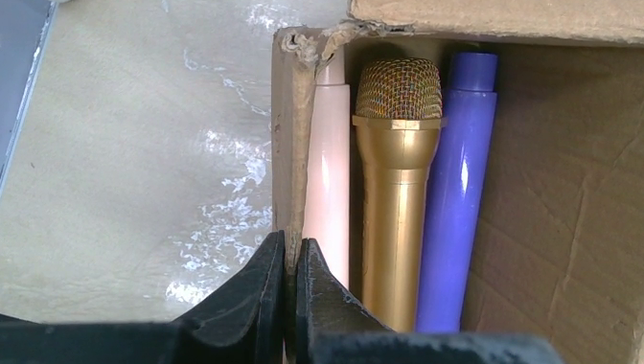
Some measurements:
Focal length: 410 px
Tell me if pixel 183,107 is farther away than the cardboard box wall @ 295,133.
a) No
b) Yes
b
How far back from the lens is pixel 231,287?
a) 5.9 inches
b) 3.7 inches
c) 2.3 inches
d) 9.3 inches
b
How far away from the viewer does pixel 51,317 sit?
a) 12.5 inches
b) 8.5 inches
a
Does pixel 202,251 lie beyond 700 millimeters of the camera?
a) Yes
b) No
b
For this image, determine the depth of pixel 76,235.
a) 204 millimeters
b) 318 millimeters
b
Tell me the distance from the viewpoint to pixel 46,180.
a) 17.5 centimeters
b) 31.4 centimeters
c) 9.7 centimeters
b
